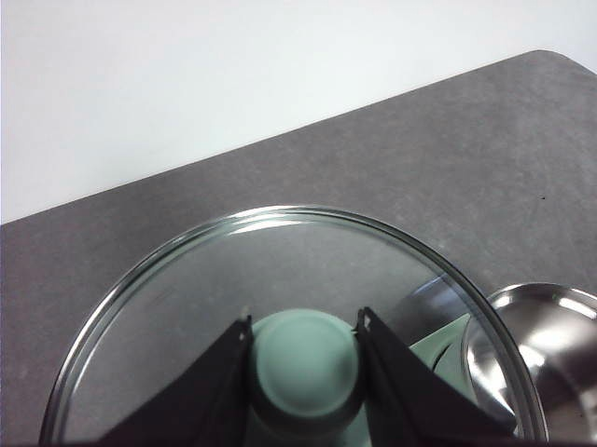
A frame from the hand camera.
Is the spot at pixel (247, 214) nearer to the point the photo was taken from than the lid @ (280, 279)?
Yep.
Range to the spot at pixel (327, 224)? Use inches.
6.8
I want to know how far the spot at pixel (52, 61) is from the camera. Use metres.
0.415
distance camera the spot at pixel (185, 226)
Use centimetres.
52.4
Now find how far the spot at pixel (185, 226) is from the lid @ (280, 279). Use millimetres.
144
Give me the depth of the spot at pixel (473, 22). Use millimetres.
705
